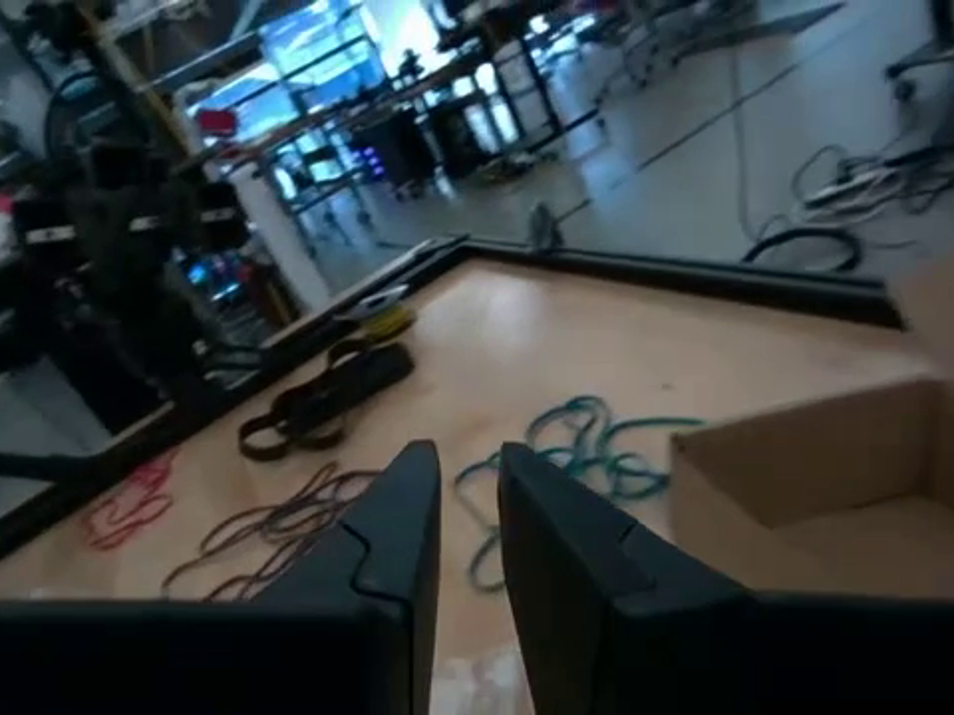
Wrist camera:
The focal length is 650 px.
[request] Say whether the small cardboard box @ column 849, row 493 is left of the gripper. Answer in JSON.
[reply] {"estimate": false}
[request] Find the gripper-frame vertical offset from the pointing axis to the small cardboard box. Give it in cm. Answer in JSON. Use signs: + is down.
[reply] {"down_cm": 8.1}
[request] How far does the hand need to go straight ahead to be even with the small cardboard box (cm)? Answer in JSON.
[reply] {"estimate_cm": 12.0}
